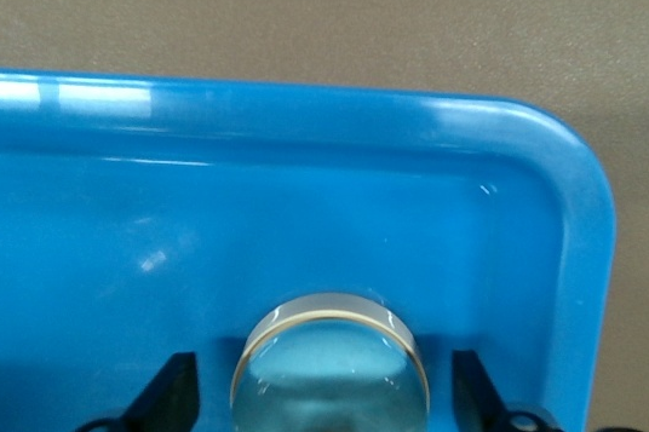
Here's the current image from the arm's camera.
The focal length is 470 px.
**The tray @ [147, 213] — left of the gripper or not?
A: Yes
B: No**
A

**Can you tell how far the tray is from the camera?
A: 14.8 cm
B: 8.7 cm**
A

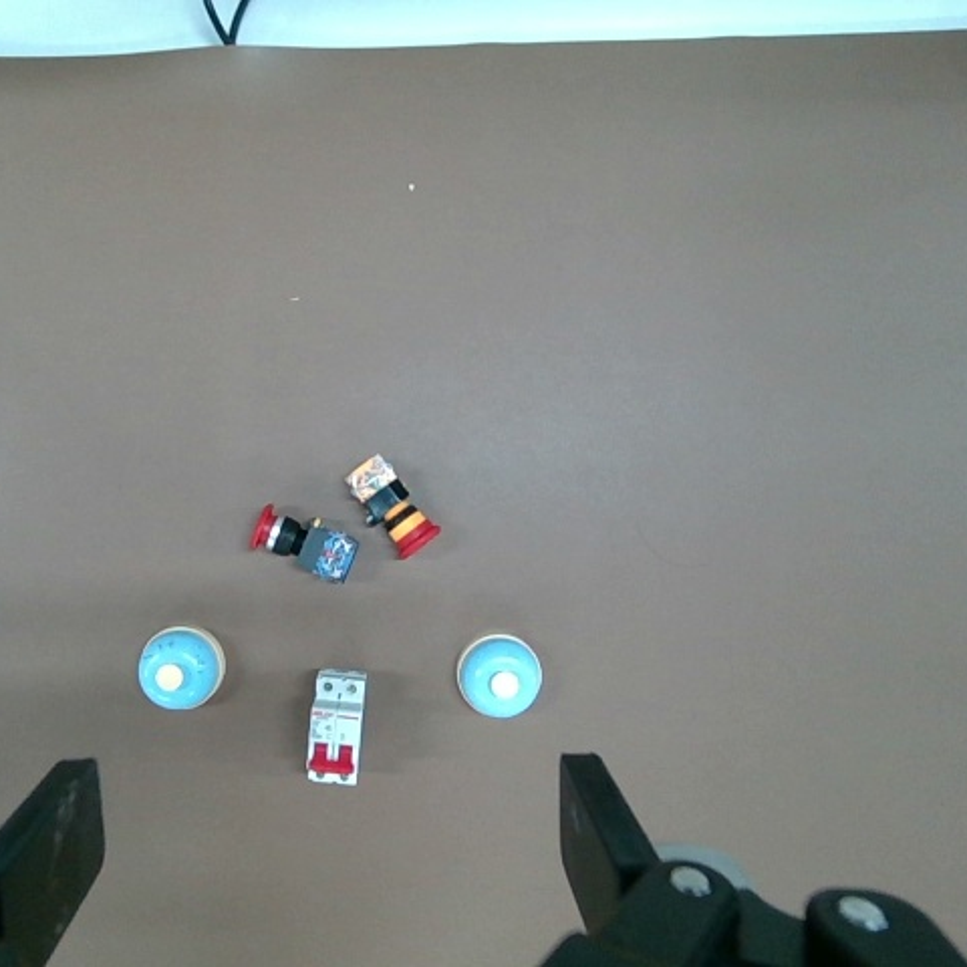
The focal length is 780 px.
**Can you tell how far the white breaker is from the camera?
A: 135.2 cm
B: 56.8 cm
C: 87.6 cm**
B

